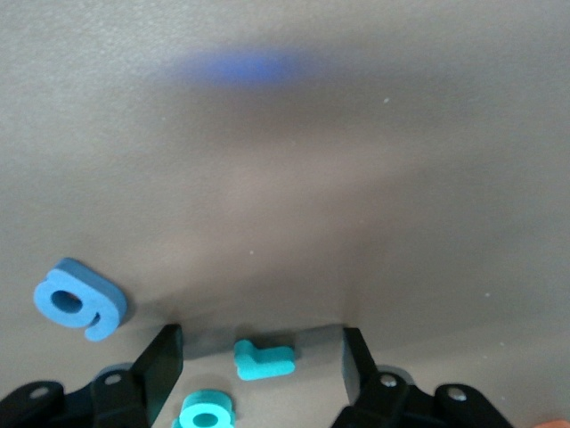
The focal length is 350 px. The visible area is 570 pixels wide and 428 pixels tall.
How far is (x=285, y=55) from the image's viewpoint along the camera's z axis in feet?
0.357

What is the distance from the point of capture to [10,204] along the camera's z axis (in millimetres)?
124

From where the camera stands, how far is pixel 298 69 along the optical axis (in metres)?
0.111

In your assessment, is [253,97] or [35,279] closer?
[253,97]

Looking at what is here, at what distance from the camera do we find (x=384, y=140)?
0.121 meters

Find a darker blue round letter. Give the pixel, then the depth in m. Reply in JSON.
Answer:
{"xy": [77, 299], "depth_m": 0.139}

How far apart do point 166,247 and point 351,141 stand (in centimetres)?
8.0

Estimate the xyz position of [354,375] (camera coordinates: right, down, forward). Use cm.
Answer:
(2.5, 5.8, 12.4)

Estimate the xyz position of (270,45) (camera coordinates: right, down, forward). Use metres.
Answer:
(-0.005, -0.053, 0.107)

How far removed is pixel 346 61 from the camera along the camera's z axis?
11.0 centimetres

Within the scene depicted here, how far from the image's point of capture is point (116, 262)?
0.442ft

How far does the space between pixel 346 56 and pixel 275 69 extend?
0.075 feet

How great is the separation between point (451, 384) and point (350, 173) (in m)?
0.075

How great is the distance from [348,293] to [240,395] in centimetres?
7.6

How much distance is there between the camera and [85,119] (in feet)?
0.373

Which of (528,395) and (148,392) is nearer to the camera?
(148,392)

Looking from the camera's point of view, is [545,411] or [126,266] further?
[545,411]

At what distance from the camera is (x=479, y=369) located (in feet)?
0.550
